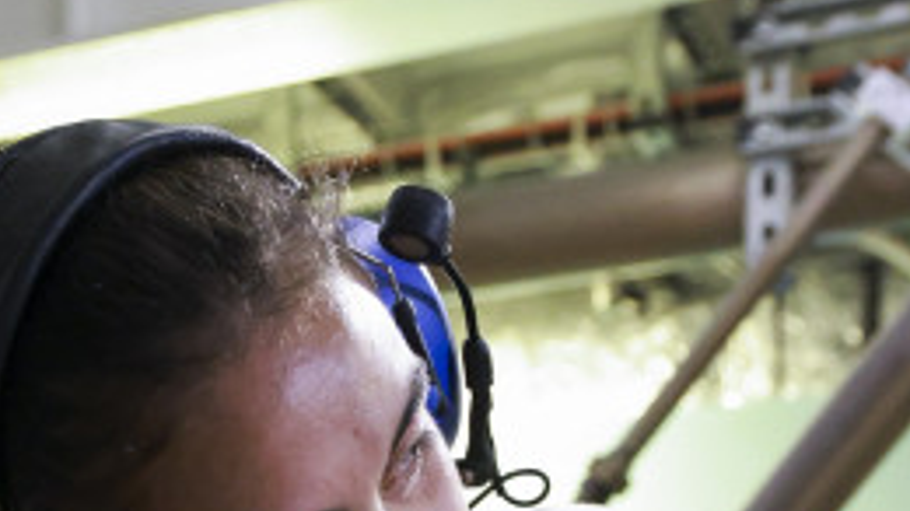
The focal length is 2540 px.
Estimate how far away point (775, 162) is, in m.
1.720
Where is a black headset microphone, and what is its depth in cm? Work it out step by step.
Pixel: (425, 246)
Opposite edges: (411, 183), (495, 488)
Span in the image = √((495 − 411)² + (488 − 183)²) = 316 px
Actual span ≈ 12.5 cm
Depth = focal length × actual span ÷ span in the image = 2540 × 12.5 ÷ 316 = 100.5 cm
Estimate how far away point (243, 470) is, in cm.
92.0
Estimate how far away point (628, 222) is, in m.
1.796
